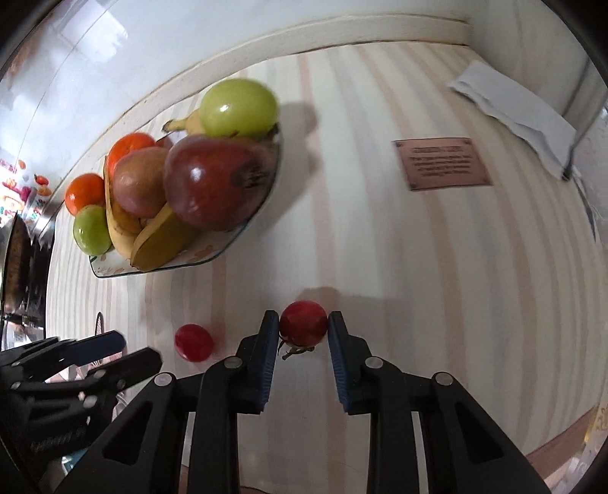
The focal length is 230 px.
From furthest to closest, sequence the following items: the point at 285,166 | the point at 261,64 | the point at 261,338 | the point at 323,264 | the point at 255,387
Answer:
the point at 261,64
the point at 285,166
the point at 323,264
the point at 261,338
the point at 255,387

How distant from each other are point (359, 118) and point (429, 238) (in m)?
0.12

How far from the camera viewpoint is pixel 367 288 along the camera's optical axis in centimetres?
14.1

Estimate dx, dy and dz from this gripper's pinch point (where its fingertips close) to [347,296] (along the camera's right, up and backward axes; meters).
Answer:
(0.027, 0.013, -0.014)

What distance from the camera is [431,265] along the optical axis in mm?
134

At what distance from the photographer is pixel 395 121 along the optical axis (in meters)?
0.17

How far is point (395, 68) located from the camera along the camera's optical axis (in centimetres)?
18.4

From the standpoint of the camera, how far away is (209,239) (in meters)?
0.17

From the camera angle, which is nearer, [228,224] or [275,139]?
[228,224]

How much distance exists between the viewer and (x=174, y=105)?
10.98 inches

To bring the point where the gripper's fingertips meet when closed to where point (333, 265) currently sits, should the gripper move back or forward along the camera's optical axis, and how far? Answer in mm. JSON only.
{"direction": "forward", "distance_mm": 21}

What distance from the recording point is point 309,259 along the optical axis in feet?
0.51

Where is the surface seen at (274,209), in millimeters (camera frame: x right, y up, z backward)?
(-21, 36, -173)

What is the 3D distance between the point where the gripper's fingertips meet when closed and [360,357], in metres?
0.05

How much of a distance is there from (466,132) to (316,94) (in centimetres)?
15.0

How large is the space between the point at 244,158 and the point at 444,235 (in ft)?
0.43

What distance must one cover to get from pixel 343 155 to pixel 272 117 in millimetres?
63

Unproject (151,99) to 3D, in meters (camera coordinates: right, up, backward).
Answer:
(-0.249, 0.261, -0.259)

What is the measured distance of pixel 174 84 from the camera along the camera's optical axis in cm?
24.8

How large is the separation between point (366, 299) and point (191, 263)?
0.12 metres

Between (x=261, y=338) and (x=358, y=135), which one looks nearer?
(x=261, y=338)

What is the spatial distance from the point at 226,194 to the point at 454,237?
142 mm

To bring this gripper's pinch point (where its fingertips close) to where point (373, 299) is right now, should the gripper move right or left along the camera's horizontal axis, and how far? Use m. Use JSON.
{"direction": "right", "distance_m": 0.042}

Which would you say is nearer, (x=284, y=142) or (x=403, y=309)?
(x=403, y=309)

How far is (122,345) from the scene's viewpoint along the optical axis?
0.14m

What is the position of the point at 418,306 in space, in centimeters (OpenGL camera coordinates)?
(7.1, -2.9, -13.0)

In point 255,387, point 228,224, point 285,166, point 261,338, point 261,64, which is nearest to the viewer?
point 255,387
